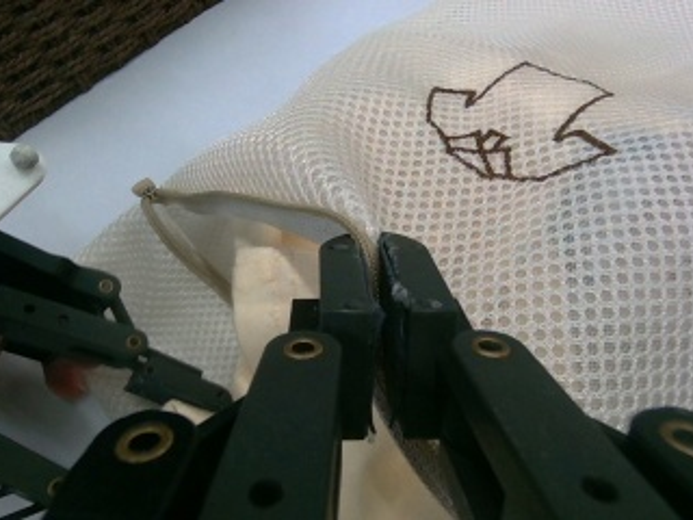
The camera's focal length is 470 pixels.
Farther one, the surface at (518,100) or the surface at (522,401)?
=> The surface at (518,100).
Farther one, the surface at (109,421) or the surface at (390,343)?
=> The surface at (109,421).
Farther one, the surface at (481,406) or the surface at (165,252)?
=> The surface at (165,252).
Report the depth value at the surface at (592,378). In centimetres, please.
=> 11.0 cm.
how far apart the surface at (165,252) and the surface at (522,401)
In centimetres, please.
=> 17.5 cm.
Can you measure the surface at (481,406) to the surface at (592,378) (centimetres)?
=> 6.3 cm.
